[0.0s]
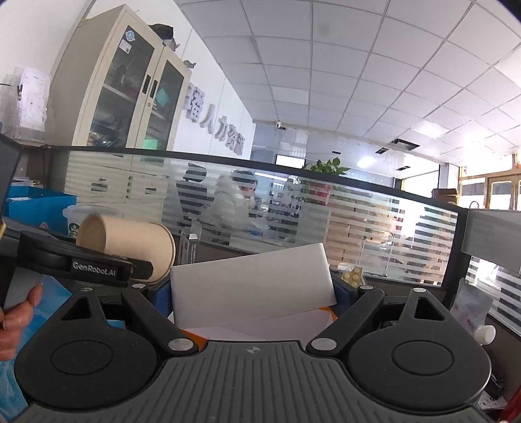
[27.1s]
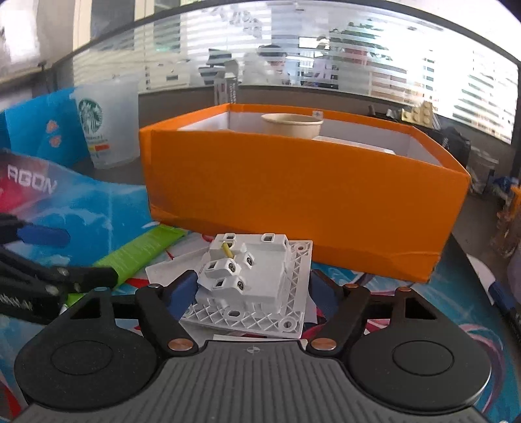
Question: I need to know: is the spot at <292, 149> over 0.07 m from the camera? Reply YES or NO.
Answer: YES.

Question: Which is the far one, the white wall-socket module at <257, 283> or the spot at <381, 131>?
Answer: The spot at <381, 131>.

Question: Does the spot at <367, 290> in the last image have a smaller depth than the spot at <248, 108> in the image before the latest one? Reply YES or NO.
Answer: YES.

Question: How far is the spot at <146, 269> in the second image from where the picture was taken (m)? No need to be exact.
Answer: Around 0.2 m.

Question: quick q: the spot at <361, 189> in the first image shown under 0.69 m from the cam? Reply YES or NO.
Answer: YES.

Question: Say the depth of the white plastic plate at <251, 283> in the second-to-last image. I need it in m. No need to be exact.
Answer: Around 0.1 m.

